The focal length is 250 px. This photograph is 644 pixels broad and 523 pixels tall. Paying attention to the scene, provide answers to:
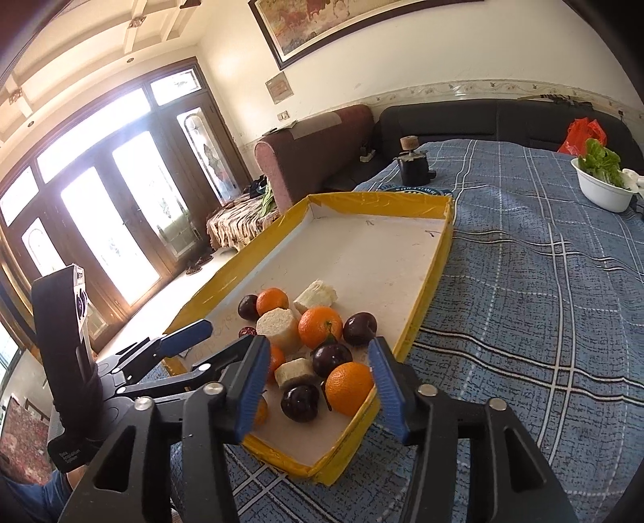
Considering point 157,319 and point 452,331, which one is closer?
point 452,331

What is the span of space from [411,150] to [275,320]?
409mm

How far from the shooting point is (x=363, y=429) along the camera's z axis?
12.7 centimetres

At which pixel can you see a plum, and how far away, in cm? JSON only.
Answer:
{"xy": [300, 402], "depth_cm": 15.7}

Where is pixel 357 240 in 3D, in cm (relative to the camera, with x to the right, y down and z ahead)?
(5.3, -5.1, 32.7)

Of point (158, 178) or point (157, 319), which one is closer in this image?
point (157, 319)

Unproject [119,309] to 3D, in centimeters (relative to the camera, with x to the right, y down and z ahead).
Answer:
(-234.6, 37.6, 220.8)

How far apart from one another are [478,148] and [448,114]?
101.6 centimetres

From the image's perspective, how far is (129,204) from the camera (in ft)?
6.911

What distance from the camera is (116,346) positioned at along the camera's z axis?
196.2 centimetres

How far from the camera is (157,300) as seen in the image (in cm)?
240.4

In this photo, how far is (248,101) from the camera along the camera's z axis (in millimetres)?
2308

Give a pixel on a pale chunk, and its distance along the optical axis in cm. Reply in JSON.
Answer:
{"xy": [296, 372], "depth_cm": 17.1}

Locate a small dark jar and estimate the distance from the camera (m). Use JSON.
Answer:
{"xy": [412, 163], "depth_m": 0.403}

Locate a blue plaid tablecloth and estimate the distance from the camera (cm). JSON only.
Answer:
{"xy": [523, 322], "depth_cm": 15.3}

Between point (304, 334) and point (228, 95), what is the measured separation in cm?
344.8

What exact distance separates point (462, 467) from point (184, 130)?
3499mm

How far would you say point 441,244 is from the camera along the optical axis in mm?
213

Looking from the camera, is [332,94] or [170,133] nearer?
[332,94]

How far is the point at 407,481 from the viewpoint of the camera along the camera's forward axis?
106 millimetres

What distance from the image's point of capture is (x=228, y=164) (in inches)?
115.78
